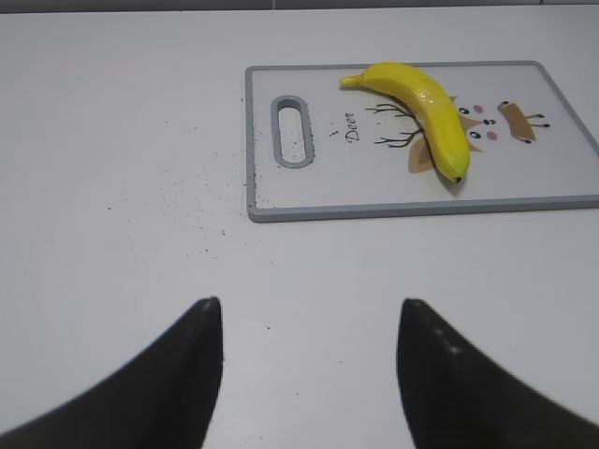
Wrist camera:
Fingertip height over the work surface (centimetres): 21.5
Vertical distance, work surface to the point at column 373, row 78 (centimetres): 2.5
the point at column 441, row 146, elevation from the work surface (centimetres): 3.0
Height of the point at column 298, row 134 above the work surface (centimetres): 0.0
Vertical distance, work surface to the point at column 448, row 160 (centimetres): 2.9
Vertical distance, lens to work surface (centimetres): 32.9
